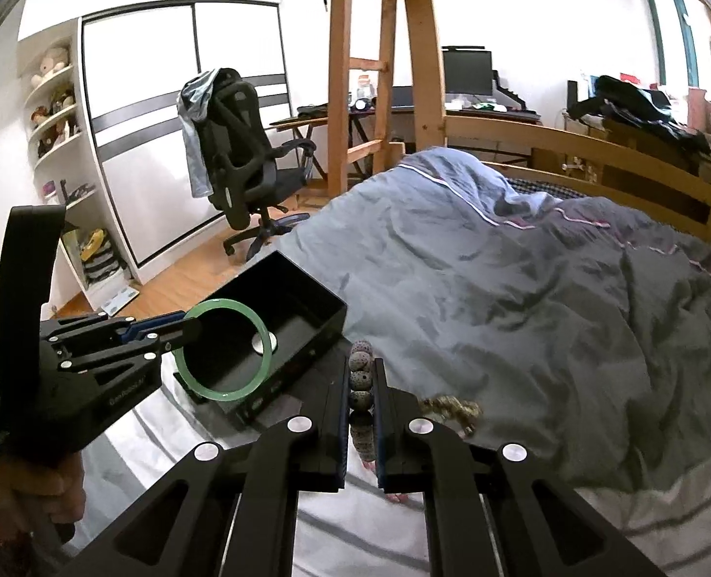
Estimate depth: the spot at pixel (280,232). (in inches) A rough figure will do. That's 68 inches.
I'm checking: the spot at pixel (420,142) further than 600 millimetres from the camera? yes
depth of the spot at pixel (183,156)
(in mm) Maybe 1719 millimetres.
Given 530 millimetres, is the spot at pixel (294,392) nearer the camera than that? yes
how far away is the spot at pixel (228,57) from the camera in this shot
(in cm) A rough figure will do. Maybe 169 centimetres.
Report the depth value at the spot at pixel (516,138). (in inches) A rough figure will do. Depth: 28 inches.
